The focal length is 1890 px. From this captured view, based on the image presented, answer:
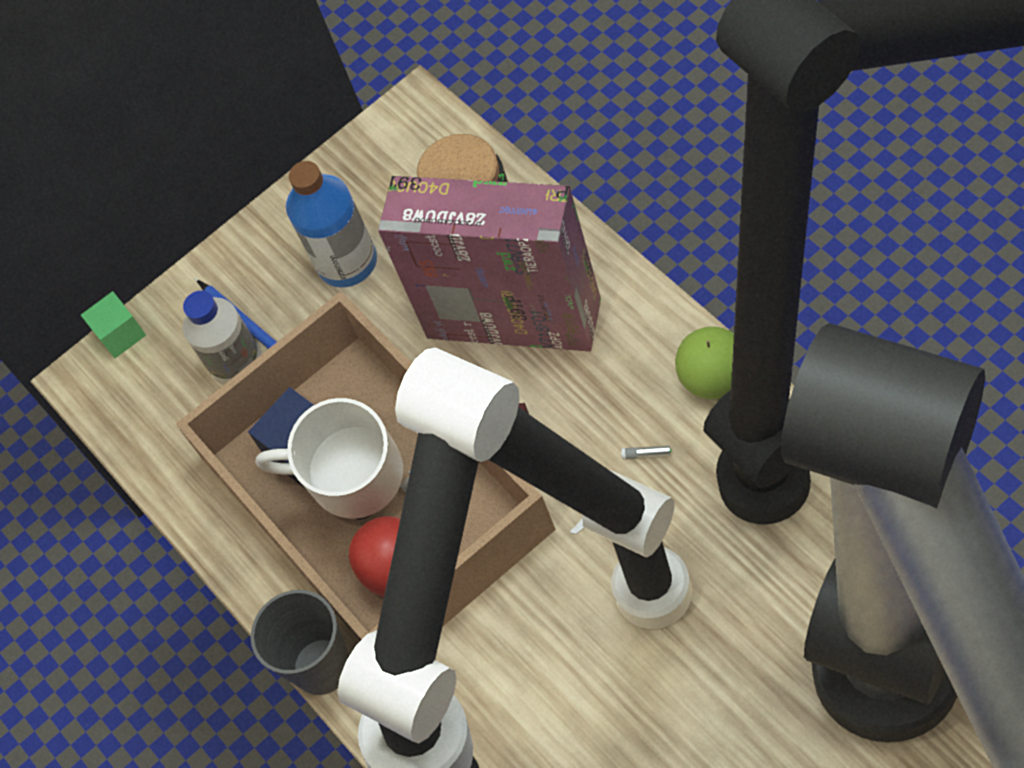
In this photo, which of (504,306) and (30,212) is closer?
(504,306)

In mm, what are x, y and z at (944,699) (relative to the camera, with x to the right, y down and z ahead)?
(355, 259, 1553)

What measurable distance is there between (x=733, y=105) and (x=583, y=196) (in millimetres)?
262

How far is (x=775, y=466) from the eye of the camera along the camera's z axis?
1602 mm

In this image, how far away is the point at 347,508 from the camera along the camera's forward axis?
1.68 metres

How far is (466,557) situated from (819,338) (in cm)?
54.4

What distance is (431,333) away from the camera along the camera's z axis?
183.4 centimetres

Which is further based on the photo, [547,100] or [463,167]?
[547,100]

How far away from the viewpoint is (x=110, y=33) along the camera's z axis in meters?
2.03

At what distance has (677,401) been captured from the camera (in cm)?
176.5

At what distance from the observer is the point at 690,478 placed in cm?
172.6

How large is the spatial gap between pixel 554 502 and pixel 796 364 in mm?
909

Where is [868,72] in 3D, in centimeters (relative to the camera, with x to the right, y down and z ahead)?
(52.1, -45.5, 276.9)

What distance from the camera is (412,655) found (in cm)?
117.9

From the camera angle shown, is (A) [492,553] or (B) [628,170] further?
(B) [628,170]

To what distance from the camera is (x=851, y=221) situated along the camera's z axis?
2657 millimetres

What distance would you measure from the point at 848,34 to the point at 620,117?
64.24 inches
